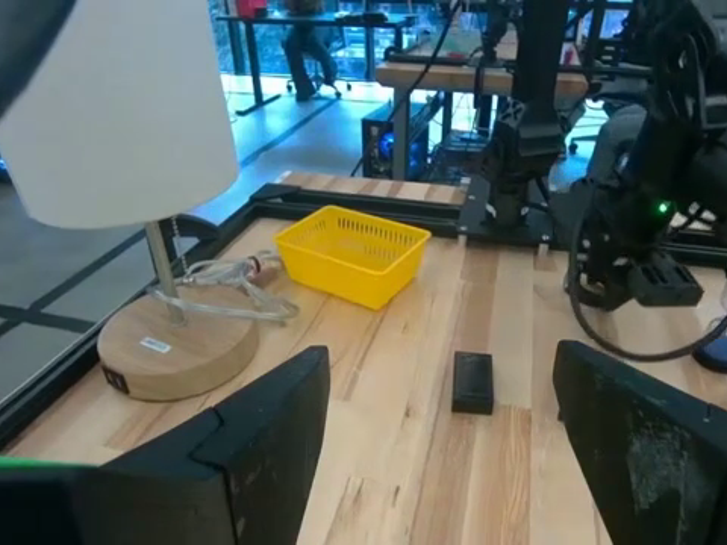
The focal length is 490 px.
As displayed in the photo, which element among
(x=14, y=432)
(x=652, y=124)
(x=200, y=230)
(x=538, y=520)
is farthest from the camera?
(x=200, y=230)

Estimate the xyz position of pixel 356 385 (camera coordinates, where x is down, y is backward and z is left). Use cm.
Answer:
(10.2, -44.6, 0.5)

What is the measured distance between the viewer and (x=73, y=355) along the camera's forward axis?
1.551 feet

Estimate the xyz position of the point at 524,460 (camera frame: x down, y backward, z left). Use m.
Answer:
(0.146, -0.368, -0.125)

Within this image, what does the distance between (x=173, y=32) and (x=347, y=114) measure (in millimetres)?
4482

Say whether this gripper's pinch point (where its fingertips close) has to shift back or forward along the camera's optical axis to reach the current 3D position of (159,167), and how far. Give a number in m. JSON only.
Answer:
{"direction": "forward", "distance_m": 0.239}

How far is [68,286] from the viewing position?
89.44 inches

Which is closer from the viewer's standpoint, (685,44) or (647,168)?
(685,44)

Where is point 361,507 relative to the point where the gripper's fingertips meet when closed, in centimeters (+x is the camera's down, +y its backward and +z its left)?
(14.6, -23.5, 2.0)

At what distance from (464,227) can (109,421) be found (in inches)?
18.14

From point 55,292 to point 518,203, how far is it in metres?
2.221

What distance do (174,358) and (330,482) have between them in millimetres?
179

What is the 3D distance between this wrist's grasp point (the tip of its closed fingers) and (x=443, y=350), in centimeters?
38.3

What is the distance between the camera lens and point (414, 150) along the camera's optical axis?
8.457 feet

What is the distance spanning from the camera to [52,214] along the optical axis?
0.348m

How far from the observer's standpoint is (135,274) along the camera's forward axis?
2.342 metres

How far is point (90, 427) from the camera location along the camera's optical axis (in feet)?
1.373

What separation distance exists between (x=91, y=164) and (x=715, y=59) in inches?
16.66

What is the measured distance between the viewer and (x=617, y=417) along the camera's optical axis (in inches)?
3.06

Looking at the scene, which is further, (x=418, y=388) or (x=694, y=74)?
(x=418, y=388)

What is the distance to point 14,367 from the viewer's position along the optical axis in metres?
1.822

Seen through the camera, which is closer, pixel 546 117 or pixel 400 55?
pixel 546 117

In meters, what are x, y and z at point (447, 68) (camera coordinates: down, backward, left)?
(-0.775, -1.846, -0.322)

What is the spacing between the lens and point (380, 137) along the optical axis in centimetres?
267.5

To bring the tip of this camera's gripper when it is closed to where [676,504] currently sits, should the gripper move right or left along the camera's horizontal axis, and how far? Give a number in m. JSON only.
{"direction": "right", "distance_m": 0.024}

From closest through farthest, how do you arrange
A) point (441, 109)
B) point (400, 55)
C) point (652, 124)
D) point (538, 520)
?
point (538, 520)
point (652, 124)
point (400, 55)
point (441, 109)

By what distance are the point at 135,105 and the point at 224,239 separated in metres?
0.357
